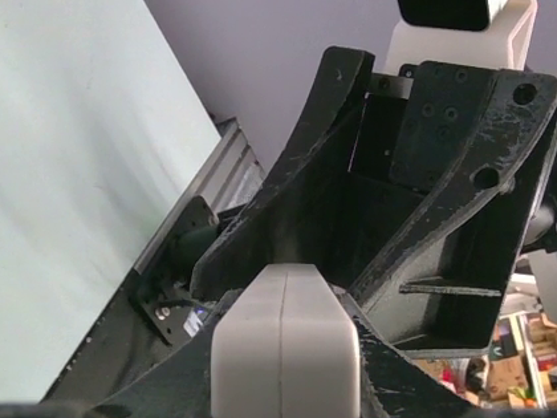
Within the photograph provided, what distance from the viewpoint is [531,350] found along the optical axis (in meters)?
4.240

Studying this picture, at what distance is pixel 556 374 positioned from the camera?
4.069 m

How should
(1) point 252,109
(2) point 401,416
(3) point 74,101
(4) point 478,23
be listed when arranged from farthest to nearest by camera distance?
(1) point 252,109 > (3) point 74,101 > (4) point 478,23 > (2) point 401,416

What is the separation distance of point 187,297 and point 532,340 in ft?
14.333

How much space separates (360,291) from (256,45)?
0.691 meters

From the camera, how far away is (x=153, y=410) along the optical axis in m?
0.075

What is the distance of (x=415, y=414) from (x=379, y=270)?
0.097 m

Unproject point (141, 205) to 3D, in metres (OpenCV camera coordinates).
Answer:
(-0.144, -0.004, 0.610)

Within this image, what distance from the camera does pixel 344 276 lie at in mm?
245

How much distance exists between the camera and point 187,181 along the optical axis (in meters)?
0.710

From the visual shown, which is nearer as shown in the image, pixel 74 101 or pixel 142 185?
pixel 74 101

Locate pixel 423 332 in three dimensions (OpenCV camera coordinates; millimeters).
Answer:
(52, 44, 201)

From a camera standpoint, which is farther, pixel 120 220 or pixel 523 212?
pixel 120 220

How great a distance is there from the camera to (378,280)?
167 millimetres

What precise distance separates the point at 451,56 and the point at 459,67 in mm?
23

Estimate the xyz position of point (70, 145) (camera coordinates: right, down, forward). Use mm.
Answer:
(-193, -59, 542)

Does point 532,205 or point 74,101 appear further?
point 74,101

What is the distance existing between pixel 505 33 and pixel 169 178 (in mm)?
500

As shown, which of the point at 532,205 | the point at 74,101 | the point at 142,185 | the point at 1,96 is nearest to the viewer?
the point at 532,205

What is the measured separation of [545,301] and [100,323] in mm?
1012

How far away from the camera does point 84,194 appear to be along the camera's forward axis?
0.538 metres

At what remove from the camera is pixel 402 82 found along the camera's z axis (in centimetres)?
24.0

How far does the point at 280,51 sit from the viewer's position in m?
0.806
